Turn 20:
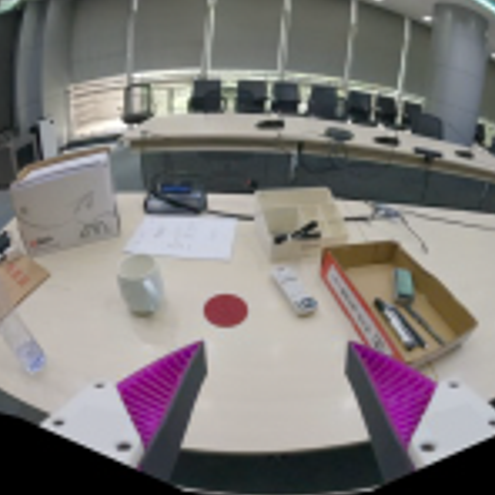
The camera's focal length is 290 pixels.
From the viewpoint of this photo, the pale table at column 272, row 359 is 49 centimetres away.
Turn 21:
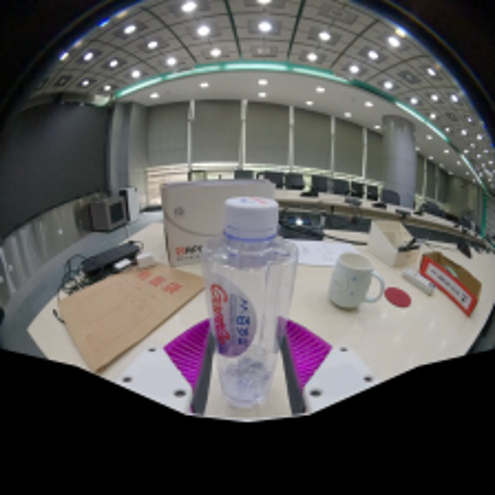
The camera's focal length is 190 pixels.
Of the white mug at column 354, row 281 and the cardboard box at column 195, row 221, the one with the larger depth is the cardboard box.
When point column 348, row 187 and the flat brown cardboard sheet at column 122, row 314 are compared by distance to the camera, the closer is the flat brown cardboard sheet at column 122, row 314.
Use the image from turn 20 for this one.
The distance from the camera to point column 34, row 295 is 57 centimetres.
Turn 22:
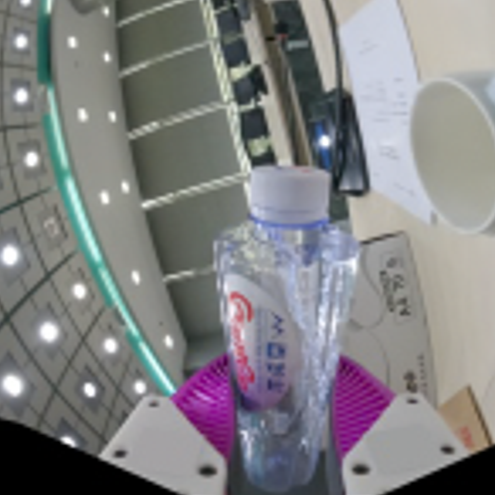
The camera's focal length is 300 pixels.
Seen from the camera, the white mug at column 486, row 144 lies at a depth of 13 centimetres.
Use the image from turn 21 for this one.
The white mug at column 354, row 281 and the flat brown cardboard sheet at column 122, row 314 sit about 45 centimetres from each other.
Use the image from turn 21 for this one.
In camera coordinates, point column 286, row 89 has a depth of 317 centimetres.
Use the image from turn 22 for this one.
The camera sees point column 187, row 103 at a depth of 482 centimetres.
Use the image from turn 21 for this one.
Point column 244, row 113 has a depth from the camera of 433 centimetres.
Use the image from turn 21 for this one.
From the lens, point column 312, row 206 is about 184 centimetres away.
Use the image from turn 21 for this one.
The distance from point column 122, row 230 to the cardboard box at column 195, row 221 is 362 centimetres.
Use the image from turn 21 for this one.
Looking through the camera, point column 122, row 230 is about 322 centimetres away.
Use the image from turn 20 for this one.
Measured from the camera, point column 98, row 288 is 62 centimetres away.
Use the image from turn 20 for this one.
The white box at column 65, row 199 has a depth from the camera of 66 centimetres.
